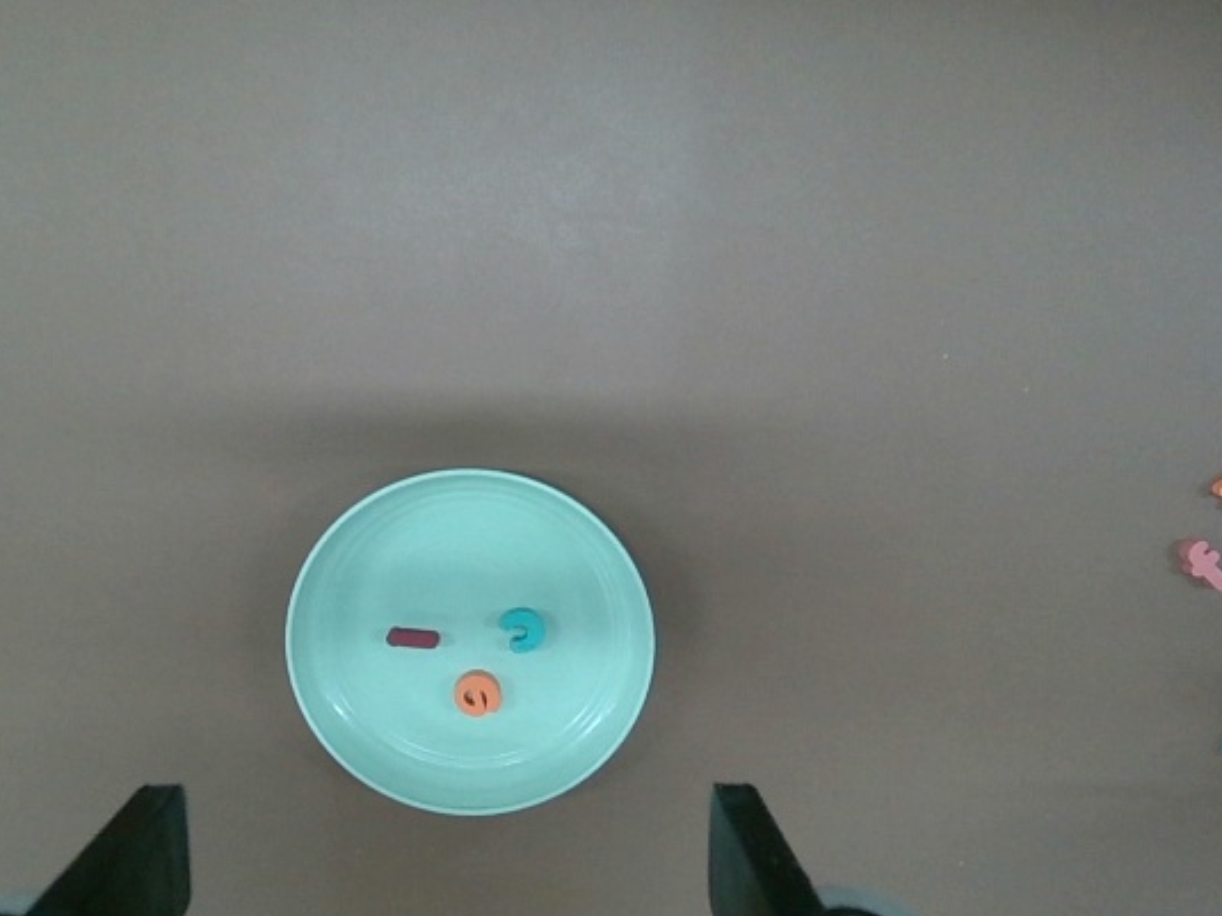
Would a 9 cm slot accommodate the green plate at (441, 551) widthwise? no
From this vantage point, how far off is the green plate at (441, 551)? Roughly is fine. 49 cm
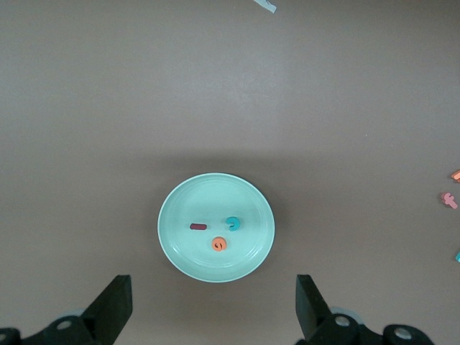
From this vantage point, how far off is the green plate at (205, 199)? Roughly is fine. 48 cm
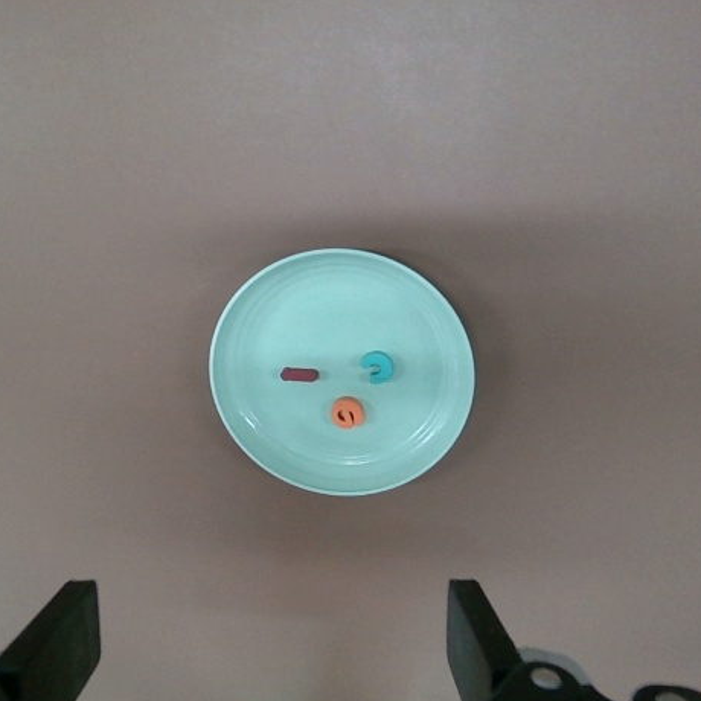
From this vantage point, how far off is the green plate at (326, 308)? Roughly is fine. 44 cm
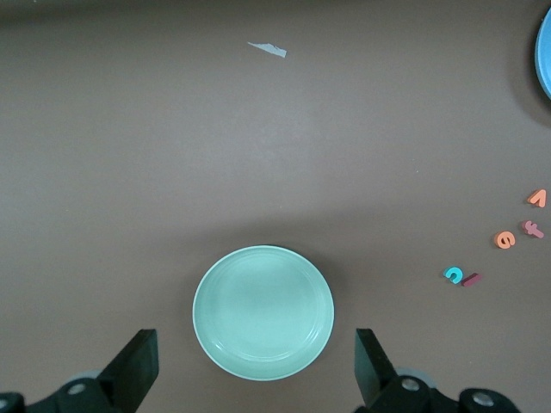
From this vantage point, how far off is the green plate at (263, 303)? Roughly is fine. 48 cm
